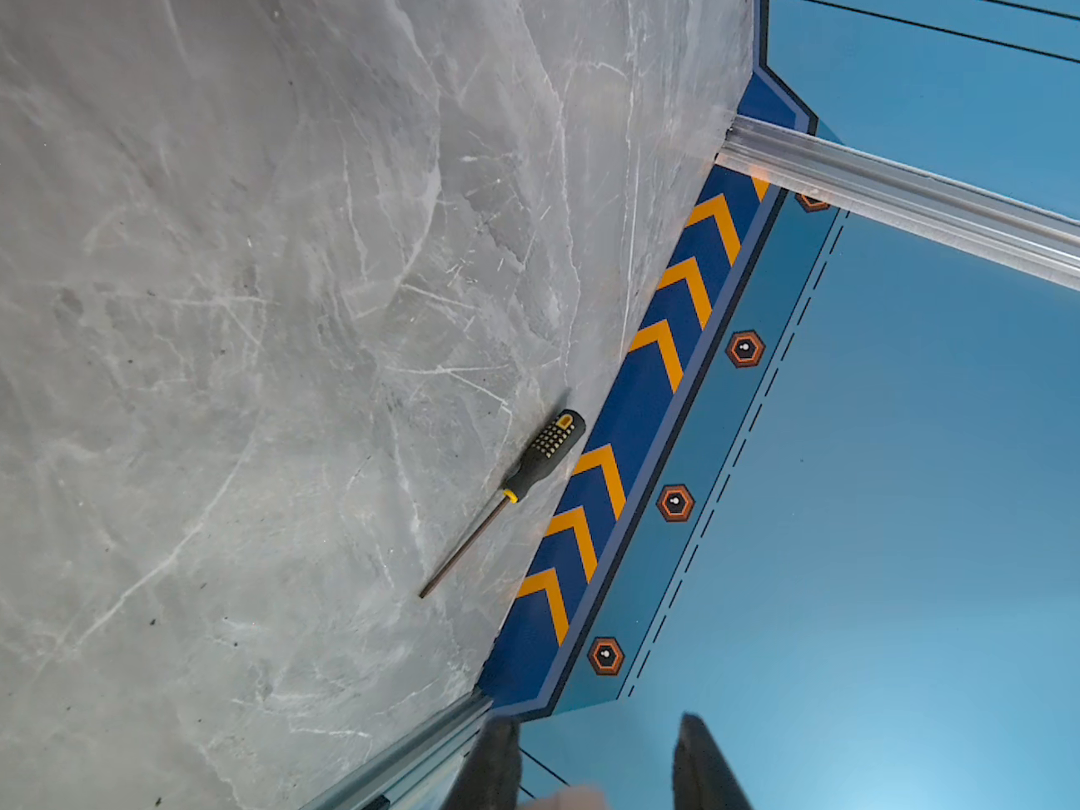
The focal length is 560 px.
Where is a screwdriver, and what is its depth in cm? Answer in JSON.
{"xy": [559, 435], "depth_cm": 47.9}
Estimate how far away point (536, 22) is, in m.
0.269
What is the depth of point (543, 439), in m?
0.475
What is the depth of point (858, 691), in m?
0.615
